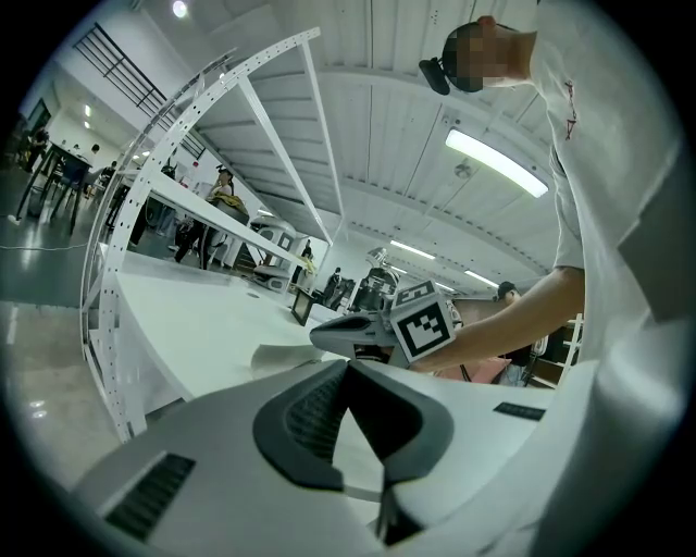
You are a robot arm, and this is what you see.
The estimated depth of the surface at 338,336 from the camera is 208 mm.
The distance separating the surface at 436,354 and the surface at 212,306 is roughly 522 mm.
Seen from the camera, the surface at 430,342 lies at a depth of 166 mm.
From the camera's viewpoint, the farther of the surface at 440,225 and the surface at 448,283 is the surface at 448,283.
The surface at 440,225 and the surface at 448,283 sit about 2295 mm from each other.
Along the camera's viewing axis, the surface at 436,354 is 209 mm out.
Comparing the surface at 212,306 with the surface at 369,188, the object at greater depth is the surface at 369,188.
